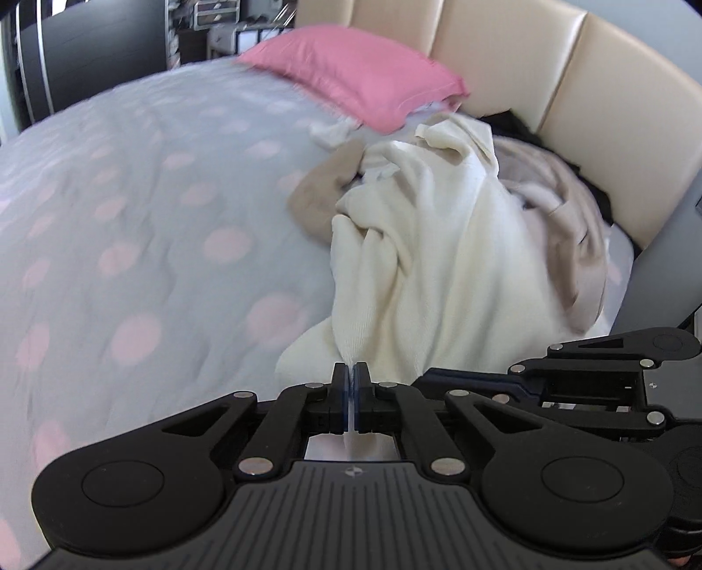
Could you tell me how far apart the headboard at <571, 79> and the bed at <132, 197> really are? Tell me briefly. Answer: The distance separating the headboard at <571, 79> and the bed at <132, 197> is roughly 43 inches.
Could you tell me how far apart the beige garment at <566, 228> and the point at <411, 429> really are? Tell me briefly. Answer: The distance separating the beige garment at <566, 228> and the point at <411, 429> is roughly 15 inches.
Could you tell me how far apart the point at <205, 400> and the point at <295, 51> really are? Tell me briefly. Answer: The distance separating the point at <205, 400> and the point at <295, 51> is roughly 42 inches.
